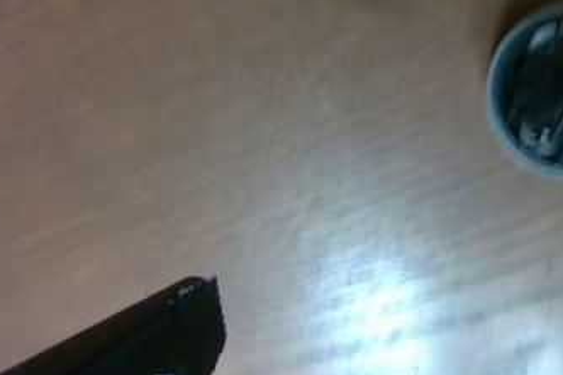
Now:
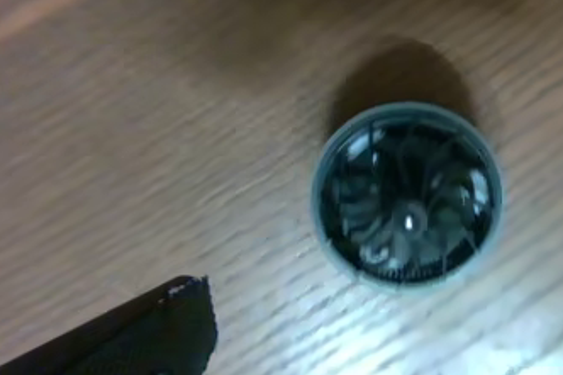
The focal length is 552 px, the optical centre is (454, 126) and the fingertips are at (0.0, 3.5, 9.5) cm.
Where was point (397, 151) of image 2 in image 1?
out of view
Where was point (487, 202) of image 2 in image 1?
out of view
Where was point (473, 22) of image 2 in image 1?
out of view
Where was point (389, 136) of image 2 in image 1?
out of view
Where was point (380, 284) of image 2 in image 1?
[533, 162]
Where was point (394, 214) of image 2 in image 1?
out of view
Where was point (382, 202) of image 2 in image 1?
[556, 88]
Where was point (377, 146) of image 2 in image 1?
[557, 42]
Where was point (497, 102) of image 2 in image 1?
out of view
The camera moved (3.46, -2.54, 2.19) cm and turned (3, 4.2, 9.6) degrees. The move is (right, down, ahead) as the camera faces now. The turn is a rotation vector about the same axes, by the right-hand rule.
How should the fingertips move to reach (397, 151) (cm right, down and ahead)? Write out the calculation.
Match in image 1: out of view, so can't triangulate
Depth: about 14.1 cm
Right of the camera = (x - centre x) * depth / focal length = (397 - 454) * 14.1 / 552 = -1.5 cm
Down from the camera = (y - centre y) * depth / focal length = (151 - 126) * 14.1 / 552 = 0.6 cm
From the fingertips = (right, down, depth) - fingertips = (-1.5, 0.6, 14.1) - (0.0, 3.5, 9.5) = (-1.5, -2.9, 4.6) cm
Between the fingers? no
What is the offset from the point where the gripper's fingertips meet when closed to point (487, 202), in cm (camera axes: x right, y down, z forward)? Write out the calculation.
Match in image 1: out of view, so can't triangulate
Depth: about 14.6 cm
Right of the camera = (x - centre x) * depth / focal length = (487 - 454) * 14.6 / 552 = 0.9 cm
Down from the camera = (y - centre y) * depth / focal length = (202 - 126) * 14.6 / 552 = 2.0 cm
From the fingertips = (right, down, depth) - fingertips = (0.9, 2.0, 14.6) - (0.0, 3.5, 9.5) = (0.9, -1.5, 5.1) cm
Between the fingers? no
